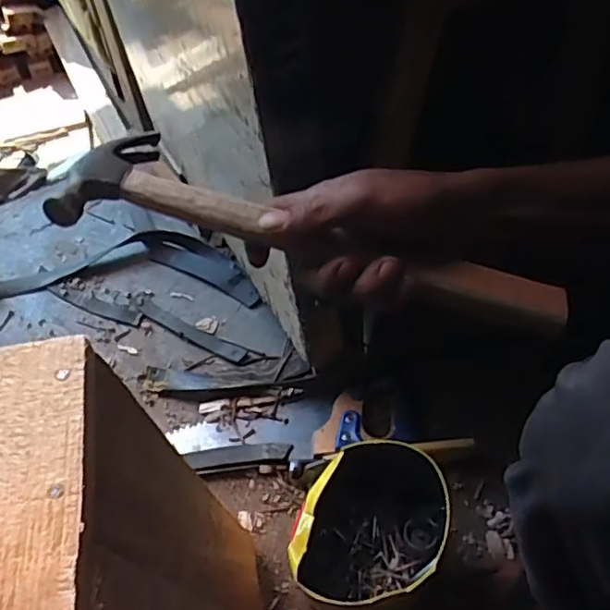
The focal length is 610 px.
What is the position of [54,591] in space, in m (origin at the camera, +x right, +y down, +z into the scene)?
(-0.097, 0.112, 0.235)

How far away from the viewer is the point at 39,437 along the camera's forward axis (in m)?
0.270

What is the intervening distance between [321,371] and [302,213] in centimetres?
43.0

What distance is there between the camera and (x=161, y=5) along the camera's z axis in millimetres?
1447

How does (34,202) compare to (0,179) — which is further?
(0,179)

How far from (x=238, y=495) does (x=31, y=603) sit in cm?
50.0

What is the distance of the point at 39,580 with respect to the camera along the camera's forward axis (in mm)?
238

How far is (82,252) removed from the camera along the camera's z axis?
0.972m

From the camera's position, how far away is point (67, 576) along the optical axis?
23.8 centimetres

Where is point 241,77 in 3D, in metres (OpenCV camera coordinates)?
(-0.049, -0.178, 0.472)

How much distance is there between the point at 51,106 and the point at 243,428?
1023 millimetres

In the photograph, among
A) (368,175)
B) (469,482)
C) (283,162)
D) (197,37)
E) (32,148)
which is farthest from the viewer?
(197,37)

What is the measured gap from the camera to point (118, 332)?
87.5 centimetres

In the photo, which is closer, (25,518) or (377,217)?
(25,518)

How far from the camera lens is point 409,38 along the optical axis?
73.3 cm

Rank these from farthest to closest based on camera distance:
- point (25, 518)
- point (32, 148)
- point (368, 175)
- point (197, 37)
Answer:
point (197, 37) → point (32, 148) → point (368, 175) → point (25, 518)

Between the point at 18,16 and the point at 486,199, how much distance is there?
55.83 inches

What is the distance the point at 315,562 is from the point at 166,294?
46.6cm

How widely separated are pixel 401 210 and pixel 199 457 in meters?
0.474

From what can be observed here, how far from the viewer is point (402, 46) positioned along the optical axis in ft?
2.468

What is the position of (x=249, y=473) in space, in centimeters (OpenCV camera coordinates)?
(-6.7, 20.3, 73.0)

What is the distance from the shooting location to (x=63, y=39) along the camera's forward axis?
136.6 cm

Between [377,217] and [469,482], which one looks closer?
[377,217]
